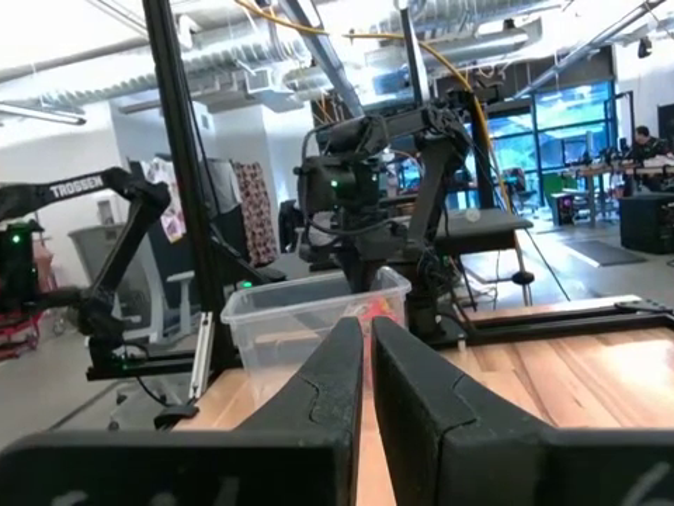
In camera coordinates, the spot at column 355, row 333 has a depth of 9.6 centimeters.
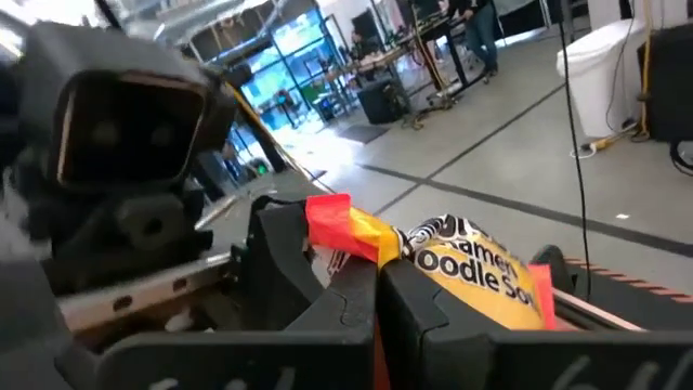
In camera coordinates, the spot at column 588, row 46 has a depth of 213.7 centimeters.
